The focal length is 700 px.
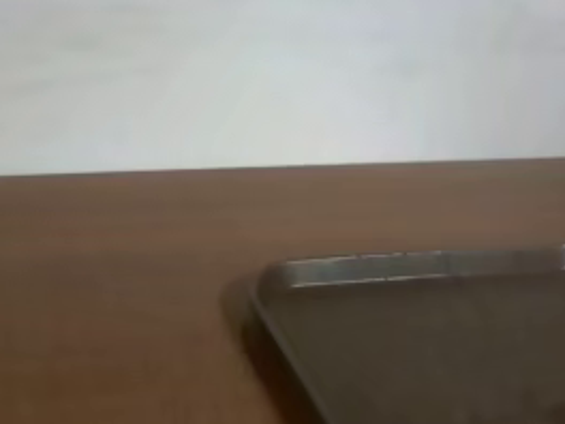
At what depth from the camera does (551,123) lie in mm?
801

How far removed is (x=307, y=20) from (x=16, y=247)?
33.0 cm

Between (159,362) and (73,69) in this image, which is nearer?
(159,362)

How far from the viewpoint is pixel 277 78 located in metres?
0.658

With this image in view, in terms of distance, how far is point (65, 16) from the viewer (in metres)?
0.560

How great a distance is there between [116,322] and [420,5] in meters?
0.429

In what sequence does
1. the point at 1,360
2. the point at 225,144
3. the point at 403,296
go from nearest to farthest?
the point at 1,360
the point at 403,296
the point at 225,144

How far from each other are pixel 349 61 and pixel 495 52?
153 mm

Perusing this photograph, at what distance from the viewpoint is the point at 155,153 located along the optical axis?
25.24 inches

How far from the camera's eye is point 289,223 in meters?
0.585

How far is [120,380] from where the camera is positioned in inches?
14.65

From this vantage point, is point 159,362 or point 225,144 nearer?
point 159,362

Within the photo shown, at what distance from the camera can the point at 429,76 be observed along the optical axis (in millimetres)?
720

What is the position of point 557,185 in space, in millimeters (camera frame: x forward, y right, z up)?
(744, 259, 24)

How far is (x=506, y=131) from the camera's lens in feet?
2.576

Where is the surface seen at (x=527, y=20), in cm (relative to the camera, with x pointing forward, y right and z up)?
(73.6, 22.6, 18.1)

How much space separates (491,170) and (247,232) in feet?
1.025

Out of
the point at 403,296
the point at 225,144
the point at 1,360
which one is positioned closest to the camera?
the point at 1,360

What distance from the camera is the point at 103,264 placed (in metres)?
0.480

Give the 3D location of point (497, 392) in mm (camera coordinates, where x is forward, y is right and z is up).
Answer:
(418, 118, -103)

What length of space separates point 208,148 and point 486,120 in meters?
0.294

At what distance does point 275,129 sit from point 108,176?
16.6 centimetres

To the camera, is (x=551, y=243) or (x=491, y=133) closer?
(x=551, y=243)
